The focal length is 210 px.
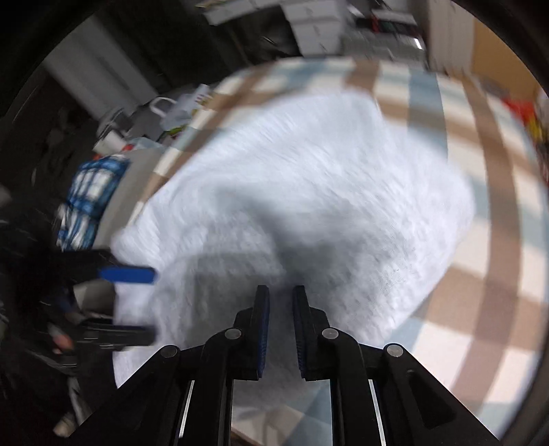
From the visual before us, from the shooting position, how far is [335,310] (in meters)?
0.125

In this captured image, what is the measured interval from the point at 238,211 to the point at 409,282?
0.450 feet

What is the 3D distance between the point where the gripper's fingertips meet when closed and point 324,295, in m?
0.027

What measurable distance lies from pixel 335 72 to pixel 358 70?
0.146 feet

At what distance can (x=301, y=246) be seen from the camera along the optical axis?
0.145 meters

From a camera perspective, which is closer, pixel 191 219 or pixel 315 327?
pixel 315 327

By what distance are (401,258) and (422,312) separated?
6.7 cm

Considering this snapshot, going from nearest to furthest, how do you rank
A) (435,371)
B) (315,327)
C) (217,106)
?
(315,327), (435,371), (217,106)

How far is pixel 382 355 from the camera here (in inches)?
2.57

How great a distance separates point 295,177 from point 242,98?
0.280 metres

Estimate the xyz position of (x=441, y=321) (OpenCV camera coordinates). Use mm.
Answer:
(143, 75, 134)

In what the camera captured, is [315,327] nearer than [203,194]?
Yes

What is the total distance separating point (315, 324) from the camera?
9.0 centimetres

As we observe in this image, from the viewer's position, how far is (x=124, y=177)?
12.60 inches

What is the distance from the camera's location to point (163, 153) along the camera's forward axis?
35.0 cm

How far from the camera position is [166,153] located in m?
0.345

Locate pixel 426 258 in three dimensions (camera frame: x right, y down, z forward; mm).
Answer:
(107, 15, 126)

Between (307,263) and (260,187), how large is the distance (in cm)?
7.1

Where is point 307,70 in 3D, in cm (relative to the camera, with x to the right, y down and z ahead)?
(5.5, -32.9, 31.7)

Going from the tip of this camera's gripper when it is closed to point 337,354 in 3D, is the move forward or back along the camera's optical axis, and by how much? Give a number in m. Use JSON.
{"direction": "back", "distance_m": 0.064}

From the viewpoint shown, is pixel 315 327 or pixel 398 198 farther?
pixel 398 198

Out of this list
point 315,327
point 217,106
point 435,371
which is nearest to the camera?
point 315,327

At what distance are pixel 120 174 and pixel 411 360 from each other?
47.6 centimetres

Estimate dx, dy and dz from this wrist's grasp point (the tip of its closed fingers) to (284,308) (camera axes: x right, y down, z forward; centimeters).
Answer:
(0.2, 1.0, 0.3)

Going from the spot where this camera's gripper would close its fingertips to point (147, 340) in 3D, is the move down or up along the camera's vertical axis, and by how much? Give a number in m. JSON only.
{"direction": "down", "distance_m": 0.037}

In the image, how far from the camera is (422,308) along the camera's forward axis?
146 millimetres

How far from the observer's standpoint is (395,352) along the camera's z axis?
0.203 ft
